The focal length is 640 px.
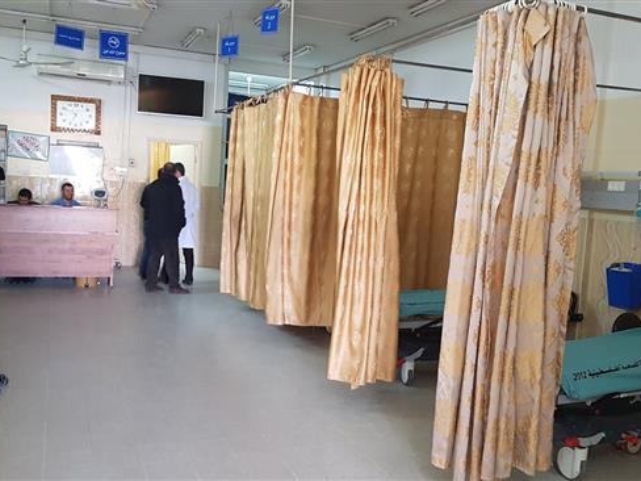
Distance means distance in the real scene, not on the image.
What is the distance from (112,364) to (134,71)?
20.7 feet

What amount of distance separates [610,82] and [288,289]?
3296mm

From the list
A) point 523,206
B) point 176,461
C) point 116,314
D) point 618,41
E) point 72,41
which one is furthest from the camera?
point 72,41

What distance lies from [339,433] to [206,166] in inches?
292

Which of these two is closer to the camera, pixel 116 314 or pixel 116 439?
pixel 116 439

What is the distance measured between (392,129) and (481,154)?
145 cm

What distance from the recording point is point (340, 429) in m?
4.05

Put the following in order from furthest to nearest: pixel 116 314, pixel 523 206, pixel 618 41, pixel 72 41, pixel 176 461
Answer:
1. pixel 72 41
2. pixel 116 314
3. pixel 618 41
4. pixel 176 461
5. pixel 523 206

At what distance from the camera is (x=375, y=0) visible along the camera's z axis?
23.1 ft

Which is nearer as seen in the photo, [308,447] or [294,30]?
[308,447]

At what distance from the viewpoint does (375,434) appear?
399cm

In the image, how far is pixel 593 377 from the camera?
11.9 feet

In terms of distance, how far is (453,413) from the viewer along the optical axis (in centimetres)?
303

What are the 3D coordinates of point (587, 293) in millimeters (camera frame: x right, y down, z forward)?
(2326, 463, 5565)

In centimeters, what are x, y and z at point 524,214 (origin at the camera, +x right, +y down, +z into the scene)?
(94, -12, 293)

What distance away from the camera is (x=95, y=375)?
189 inches

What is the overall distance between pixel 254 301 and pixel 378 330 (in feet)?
8.05

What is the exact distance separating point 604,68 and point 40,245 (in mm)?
6496

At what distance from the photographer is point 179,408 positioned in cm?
423

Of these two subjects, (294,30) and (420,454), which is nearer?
(420,454)

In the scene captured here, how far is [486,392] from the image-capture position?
3.00 meters

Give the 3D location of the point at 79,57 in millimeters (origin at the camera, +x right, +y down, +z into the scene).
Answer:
(-3627, -2759, 9741)

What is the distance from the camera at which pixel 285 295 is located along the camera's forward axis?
5681 mm
